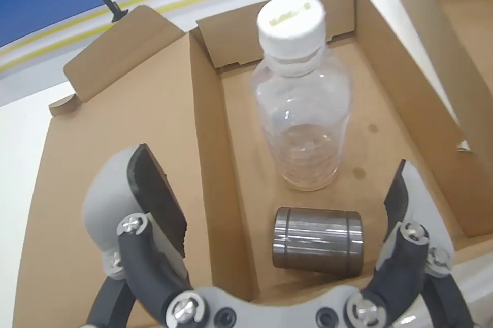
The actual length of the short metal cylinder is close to 7 cm.
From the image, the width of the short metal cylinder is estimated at 5 cm.
